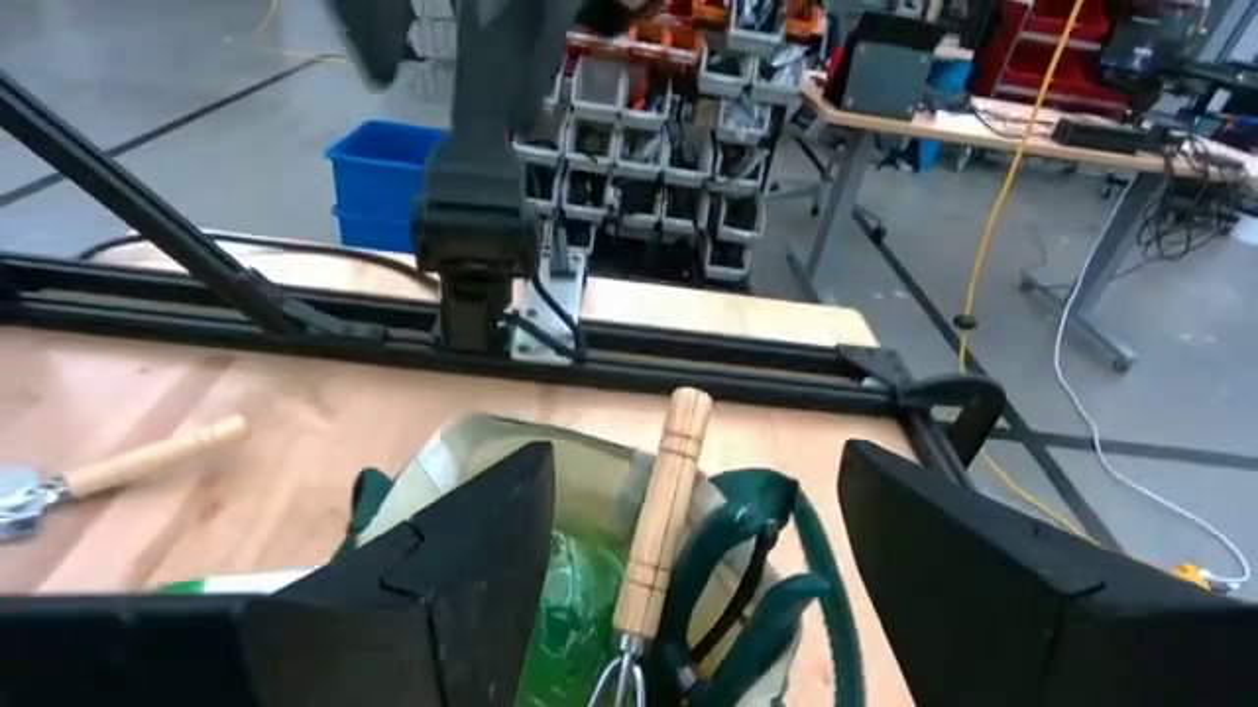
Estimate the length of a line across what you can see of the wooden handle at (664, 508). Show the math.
Real size ≈ 9.5 cm
Edges: (631, 635), (696, 389)
Size in pixels = √((696 - 631)² + (635 - 389)²) = 254 px
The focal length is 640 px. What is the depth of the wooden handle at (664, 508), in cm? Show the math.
Distance = focal length · real size / size in pixels = 640 · 9.5 / 254 = 23.9 cm
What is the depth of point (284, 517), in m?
0.376
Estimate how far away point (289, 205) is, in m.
2.415
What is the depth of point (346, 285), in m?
0.582
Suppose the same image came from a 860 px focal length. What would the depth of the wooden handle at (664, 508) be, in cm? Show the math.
Distance = focal length · real size / size in pixels = 860 · 9.5 / 254 = 32.2 cm
